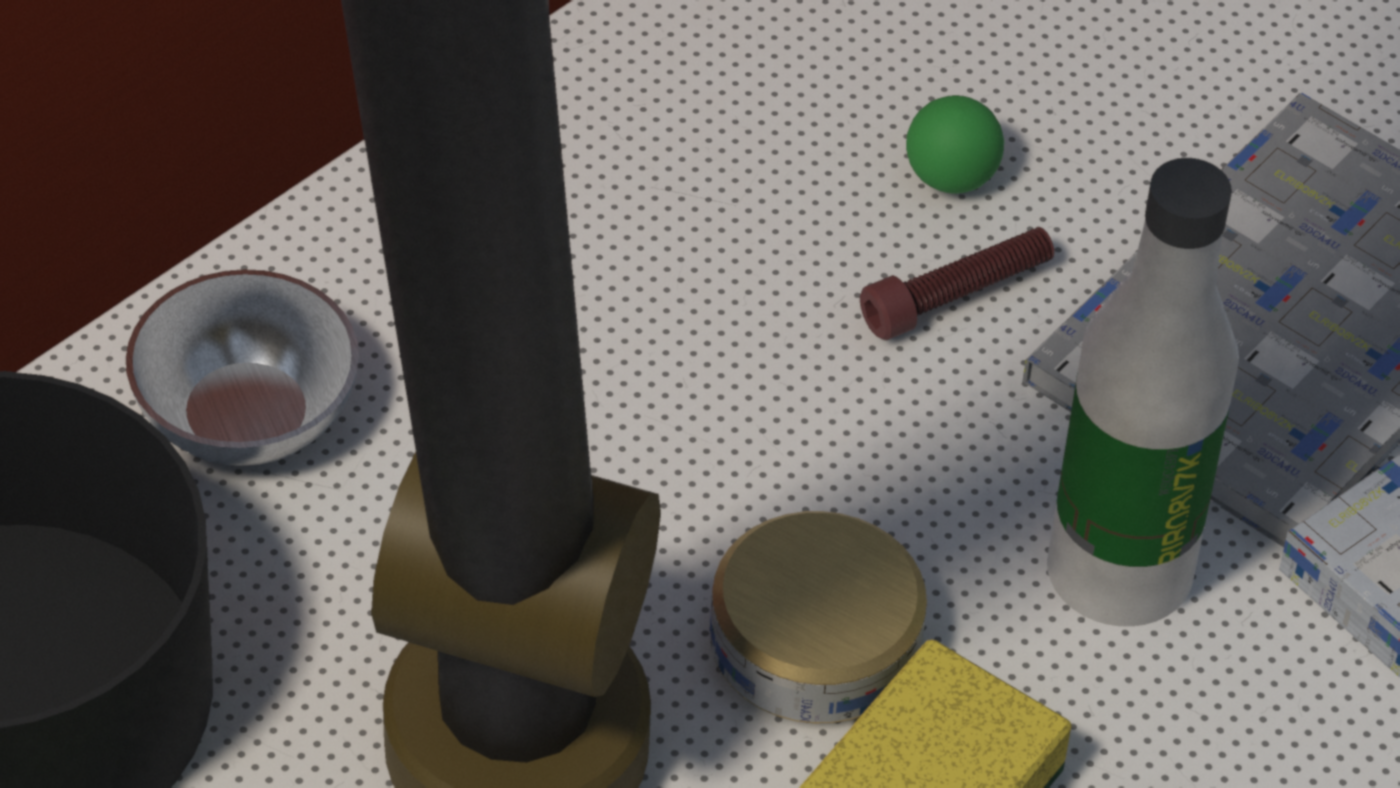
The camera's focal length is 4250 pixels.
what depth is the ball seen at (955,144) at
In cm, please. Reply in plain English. The range from the camera to the ball seen at (955,144) is 183 cm.
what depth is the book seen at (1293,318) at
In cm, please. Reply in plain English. The range from the camera to the book seen at (1293,318) is 180 cm.
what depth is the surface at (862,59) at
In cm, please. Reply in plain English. The range from the camera to the surface at (862,59) is 191 cm.
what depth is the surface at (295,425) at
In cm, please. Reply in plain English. The range from the camera to the surface at (295,425) is 176 cm.
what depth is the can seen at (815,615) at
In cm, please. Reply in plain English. The range from the camera to the can seen at (815,615) is 167 cm.
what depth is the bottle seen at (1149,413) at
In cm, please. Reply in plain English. The range from the camera to the bottle seen at (1149,413) is 161 cm.
